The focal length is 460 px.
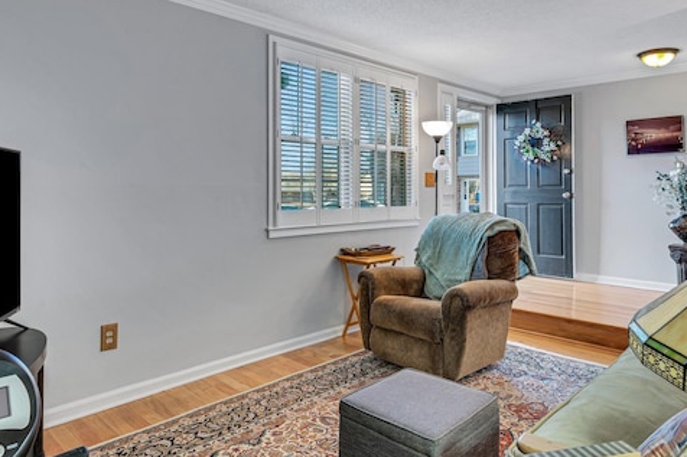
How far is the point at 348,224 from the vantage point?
3.86m

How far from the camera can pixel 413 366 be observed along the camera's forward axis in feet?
9.68

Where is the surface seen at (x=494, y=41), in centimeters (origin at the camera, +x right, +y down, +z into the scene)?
(125, -156, 369)

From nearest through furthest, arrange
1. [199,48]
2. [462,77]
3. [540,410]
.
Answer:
1. [540,410]
2. [199,48]
3. [462,77]

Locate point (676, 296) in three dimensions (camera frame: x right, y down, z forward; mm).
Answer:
(450, 91, 610)

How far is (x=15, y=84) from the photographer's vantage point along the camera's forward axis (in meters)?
2.32

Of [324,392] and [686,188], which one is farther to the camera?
[686,188]

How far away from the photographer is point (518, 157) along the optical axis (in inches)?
219

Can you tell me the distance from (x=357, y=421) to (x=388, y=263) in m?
2.46

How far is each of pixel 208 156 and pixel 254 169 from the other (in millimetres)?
341

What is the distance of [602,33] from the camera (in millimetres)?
3490

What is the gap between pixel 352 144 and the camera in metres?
3.82

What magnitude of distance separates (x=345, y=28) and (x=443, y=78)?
1.68 metres

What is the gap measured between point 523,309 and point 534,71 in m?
2.49

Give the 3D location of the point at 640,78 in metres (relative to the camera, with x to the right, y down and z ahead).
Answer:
(3.14, -1.59, 4.66)

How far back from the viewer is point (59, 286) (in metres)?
2.50

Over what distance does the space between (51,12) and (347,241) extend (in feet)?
8.13

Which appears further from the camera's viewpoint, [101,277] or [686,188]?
[686,188]

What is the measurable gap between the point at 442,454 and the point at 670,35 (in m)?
3.79

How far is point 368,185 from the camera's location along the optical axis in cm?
402

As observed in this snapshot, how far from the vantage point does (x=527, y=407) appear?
2.53 metres

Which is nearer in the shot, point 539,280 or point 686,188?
point 686,188

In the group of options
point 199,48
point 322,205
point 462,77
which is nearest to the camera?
point 199,48
